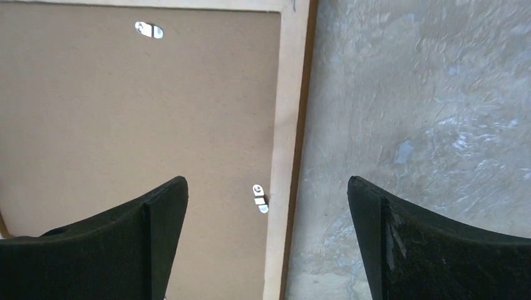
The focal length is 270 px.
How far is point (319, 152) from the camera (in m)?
0.181
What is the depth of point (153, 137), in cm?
23.0
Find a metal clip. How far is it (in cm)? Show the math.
Location: (260, 201)
Edges: (255, 184), (264, 213)
Size in pixels = sqrt((264 - 255)**2 + (213 - 184)**2) = 30 px
Real size ~ 2.5 cm
Distance from the camera = focal length * real size / size in pixels = 270 * 2.5 / 30 = 22.5 cm
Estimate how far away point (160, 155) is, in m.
0.235
